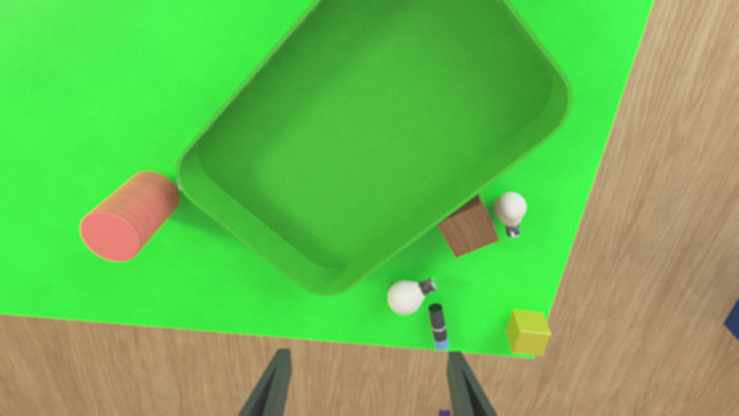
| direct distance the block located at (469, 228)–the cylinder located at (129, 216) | 0.257 metres. |
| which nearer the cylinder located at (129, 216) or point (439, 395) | The cylinder located at (129, 216). |
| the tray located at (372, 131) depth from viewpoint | 0.357 metres. |
